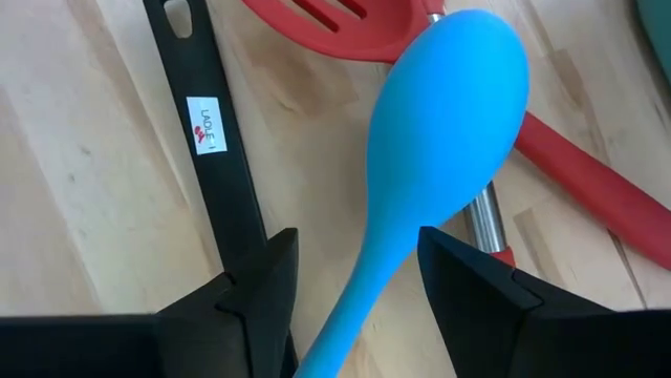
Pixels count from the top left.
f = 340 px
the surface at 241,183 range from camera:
0.143 meters
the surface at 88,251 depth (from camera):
0.139 meters
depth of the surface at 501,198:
0.161 meters
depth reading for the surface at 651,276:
0.167 meters
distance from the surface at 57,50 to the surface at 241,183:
0.097 meters
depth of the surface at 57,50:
0.143 meters
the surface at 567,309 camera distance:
0.060 meters
